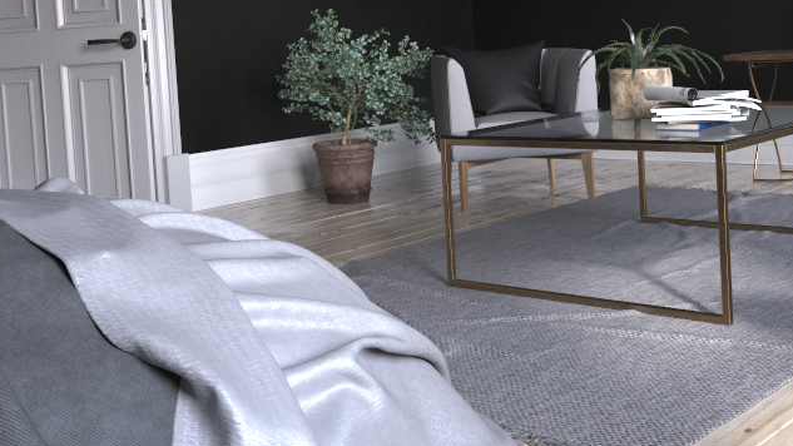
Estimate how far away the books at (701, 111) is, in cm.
383.8
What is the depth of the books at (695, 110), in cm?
383.0
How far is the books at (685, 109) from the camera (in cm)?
382.4
